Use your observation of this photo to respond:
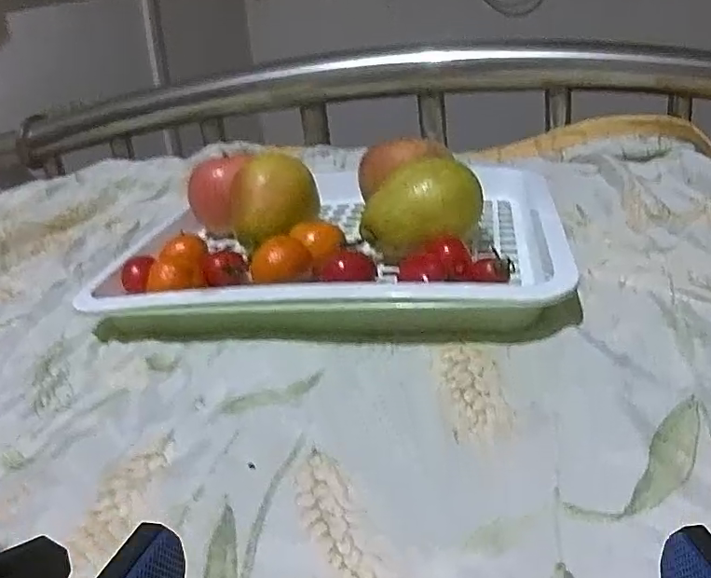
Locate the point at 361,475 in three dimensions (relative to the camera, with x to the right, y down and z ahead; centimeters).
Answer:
(0.2, 7.6, 22.5)

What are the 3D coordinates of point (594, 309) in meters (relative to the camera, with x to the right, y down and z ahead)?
(0.142, 0.010, 0.320)

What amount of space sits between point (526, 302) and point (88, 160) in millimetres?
756

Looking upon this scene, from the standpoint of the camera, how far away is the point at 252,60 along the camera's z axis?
1.700 meters

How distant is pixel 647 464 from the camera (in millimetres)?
202

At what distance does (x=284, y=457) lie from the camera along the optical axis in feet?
0.786

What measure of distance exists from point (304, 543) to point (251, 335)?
159mm

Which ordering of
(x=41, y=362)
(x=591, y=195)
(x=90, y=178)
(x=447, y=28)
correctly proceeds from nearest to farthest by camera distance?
1. (x=41, y=362)
2. (x=591, y=195)
3. (x=90, y=178)
4. (x=447, y=28)

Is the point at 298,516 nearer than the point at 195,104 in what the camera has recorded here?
Yes

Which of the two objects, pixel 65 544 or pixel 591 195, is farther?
pixel 591 195

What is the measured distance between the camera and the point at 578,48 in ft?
1.838

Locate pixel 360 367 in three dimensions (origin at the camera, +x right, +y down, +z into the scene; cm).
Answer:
(0.2, 4.1, 29.7)

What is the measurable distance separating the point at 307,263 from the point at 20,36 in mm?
852

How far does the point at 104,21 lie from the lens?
1.029 meters

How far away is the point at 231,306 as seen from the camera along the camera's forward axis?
31.4cm

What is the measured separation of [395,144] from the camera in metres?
0.427

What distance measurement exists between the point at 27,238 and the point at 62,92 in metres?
0.541

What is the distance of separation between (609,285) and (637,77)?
0.343 m

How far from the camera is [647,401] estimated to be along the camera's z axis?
0.774 feet

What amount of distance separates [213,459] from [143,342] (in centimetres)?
13.4

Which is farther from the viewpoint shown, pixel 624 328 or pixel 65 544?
pixel 624 328

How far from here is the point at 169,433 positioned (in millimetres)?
262

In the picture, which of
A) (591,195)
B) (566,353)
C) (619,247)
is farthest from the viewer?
(591,195)
